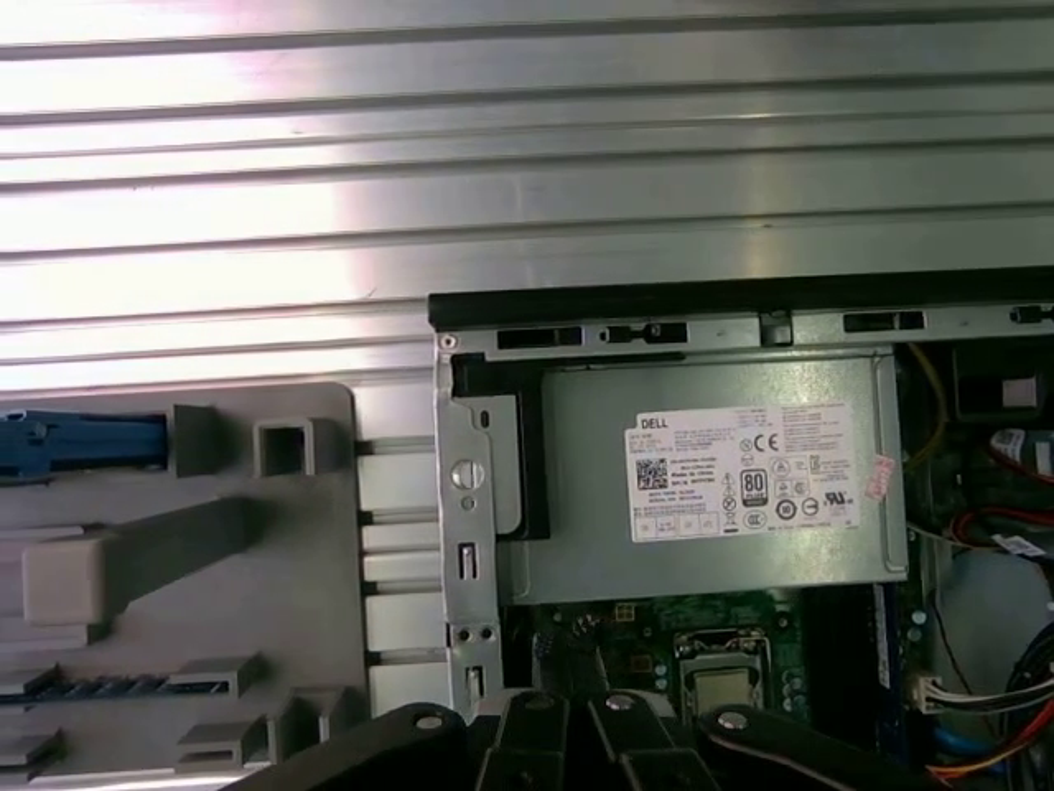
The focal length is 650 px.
- How long would the white sticker at (x=745, y=470) be if I held it up to a ruler in inches? Leave out the unit.
= 3
- I'd like the distance from the camera to the white sticker at (x=745, y=470). Measure in inches. Leave out the unit.
= 9
